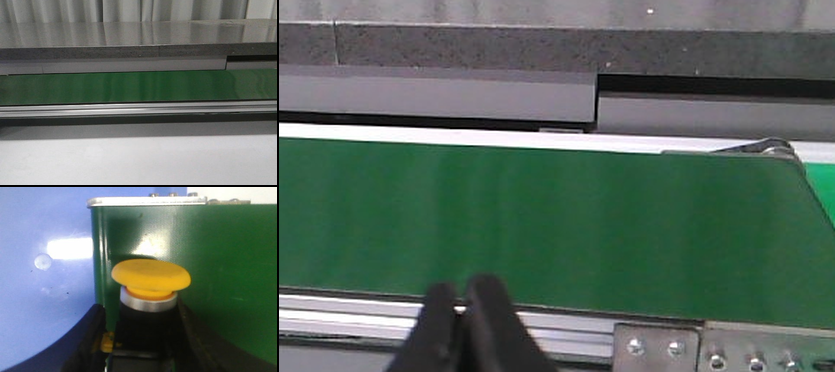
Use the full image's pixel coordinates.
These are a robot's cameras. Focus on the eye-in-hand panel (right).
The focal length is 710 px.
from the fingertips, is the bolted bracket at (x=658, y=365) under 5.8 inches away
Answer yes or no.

no

